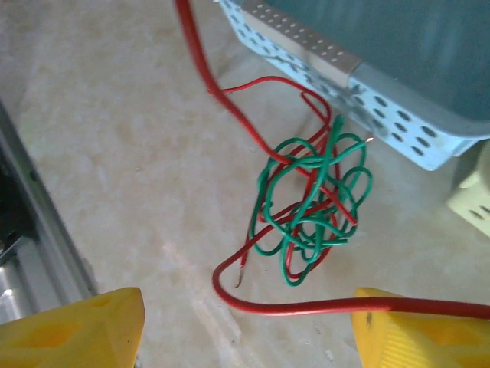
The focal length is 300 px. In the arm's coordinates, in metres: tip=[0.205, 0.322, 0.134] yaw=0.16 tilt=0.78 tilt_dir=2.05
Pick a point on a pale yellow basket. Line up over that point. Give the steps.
Pale yellow basket: pixel (470, 201)
Where the gripper would land: (298, 286)
Offset right in the picture ≈ 0.097 m
Offset up in the picture ≈ 0.044 m
Picture right, in the arm's axes = (cos(yaw), sin(yaw)) = (cos(0.16), sin(0.16)) = (0.987, 0.159)
Picture up, in the arm's axes = (-sin(yaw), cos(yaw)) = (-0.159, 0.987)
Move = offset right · picture right + offset up · picture up = 0.097 · (0.987, 0.159) + 0.044 · (-0.159, 0.987) = (0.089, 0.059) m
Goal = tip + move = (0.205, 0.322) + (0.089, 0.059) = (0.294, 0.381) m
Length of the move = √(0.089² + 0.059²) = 0.107 m
Already lined up (within 0.02 m)? 0.107 ≥ 0.02, so no
